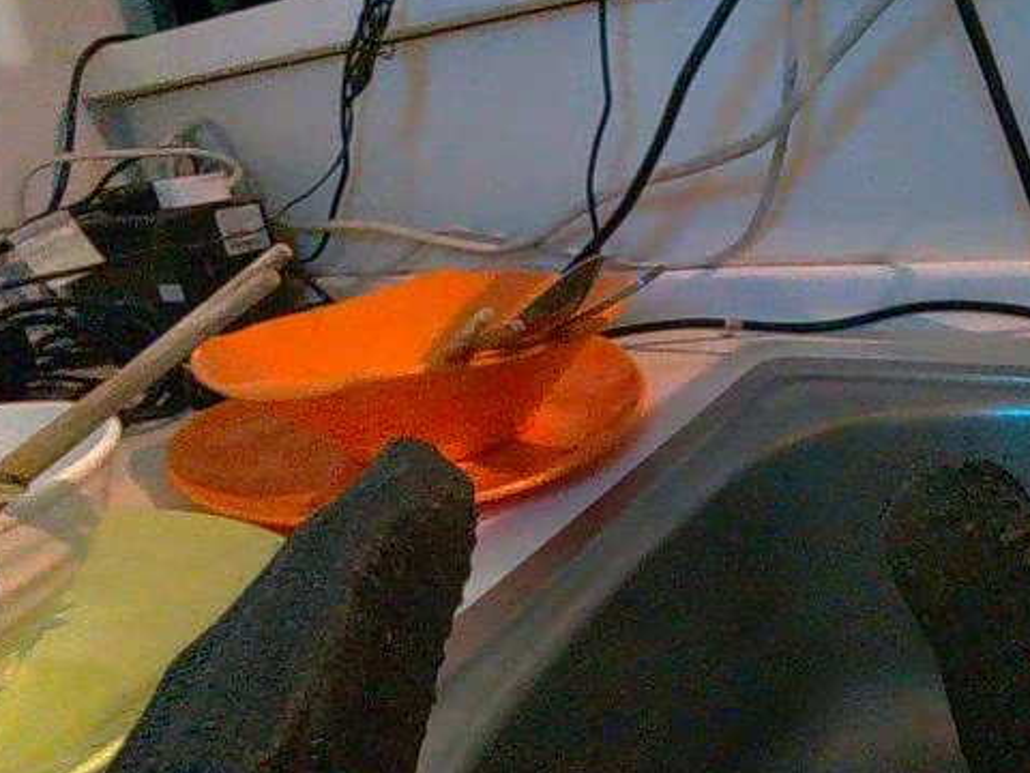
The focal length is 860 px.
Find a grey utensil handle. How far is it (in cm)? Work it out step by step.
Location: (39, 454)
Edge pixels: (11, 474), (291, 254)
Size in the image = sqrt((291 - 11)**2 + (474 - 254)**2) = 356 px
Physical size ~ 8.1 cm
Distance = focal length * physical size / size in the image = 860 * 8.1 / 356 = 19.6 cm
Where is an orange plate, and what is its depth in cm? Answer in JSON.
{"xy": [247, 464], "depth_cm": 39.7}
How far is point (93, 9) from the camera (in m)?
0.742
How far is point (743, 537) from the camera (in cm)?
35.1
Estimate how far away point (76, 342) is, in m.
0.620
